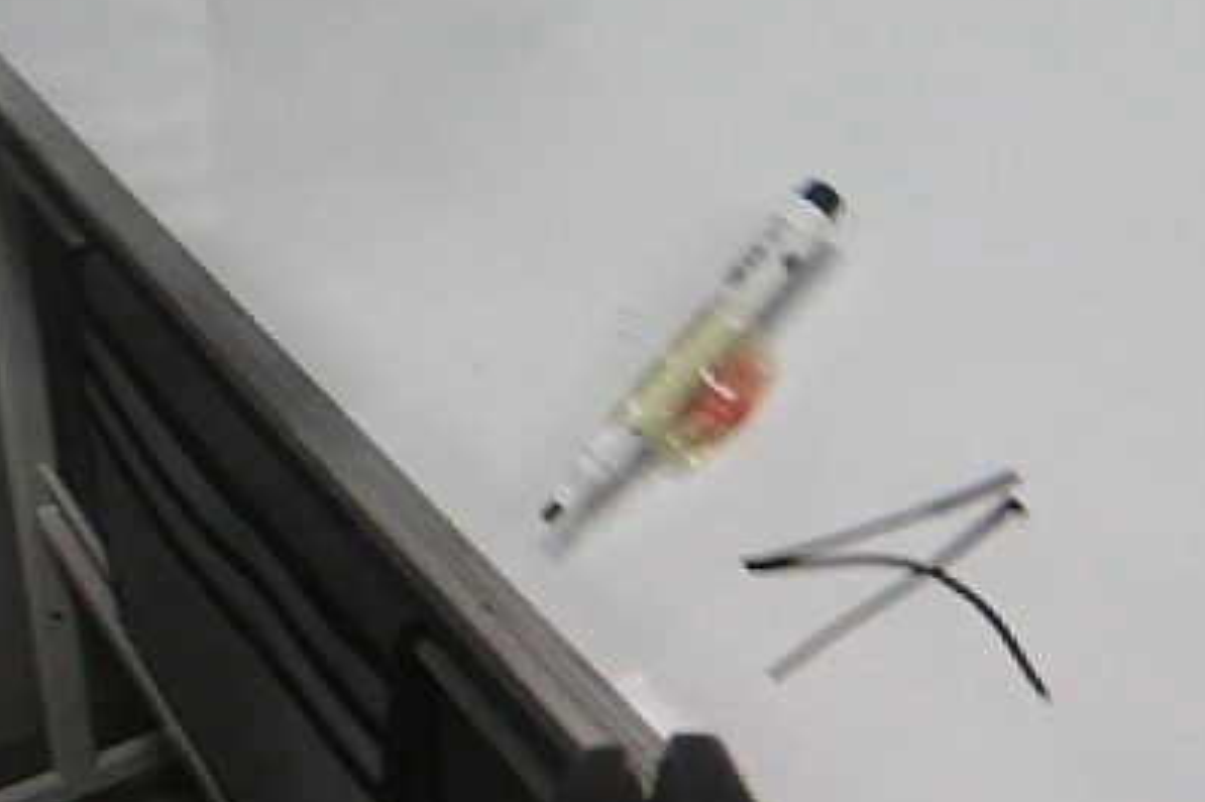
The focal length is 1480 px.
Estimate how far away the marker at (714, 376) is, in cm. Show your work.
Real span ≈ 3.0 cm
Edges: (674, 343), (751, 407)
Span in pixels = sqrt((751 - 674)^2 + (407 - 343)^2) = 100 px
Depth = focal length * real span / span in pixels = 1480 * 3.0 / 100 = 44.4 cm
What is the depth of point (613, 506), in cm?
45.4
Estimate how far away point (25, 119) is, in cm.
70.2
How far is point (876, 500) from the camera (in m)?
0.410
